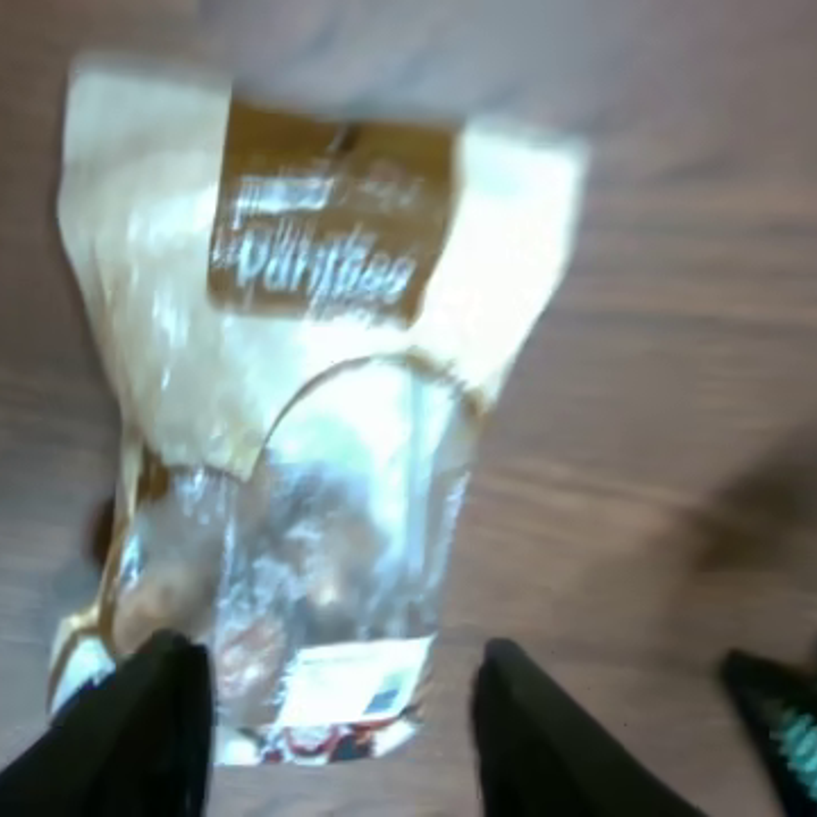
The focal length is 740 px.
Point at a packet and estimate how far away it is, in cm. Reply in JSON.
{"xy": [321, 259], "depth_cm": 21.4}
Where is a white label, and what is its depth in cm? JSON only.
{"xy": [350, 681], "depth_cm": 24.6}
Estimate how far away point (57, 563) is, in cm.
25.2
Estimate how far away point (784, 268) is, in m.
0.268
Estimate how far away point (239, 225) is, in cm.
20.5
